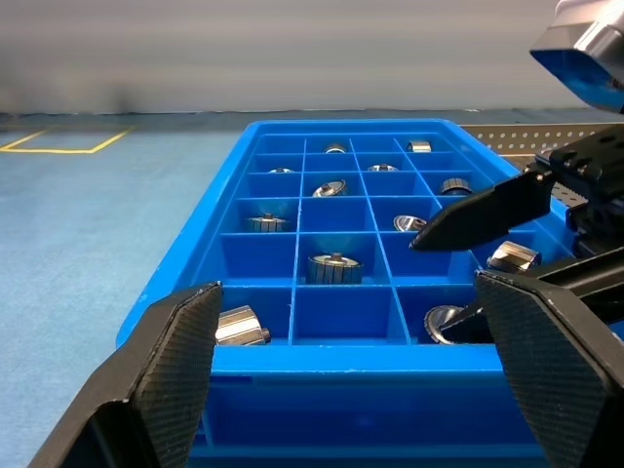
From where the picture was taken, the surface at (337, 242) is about 244 mm away.
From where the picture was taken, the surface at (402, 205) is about 289 mm away.
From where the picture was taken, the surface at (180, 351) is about 74 mm away.
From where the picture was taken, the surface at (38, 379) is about 198 mm away.
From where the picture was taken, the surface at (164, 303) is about 83 mm away.
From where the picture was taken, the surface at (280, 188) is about 331 mm away.
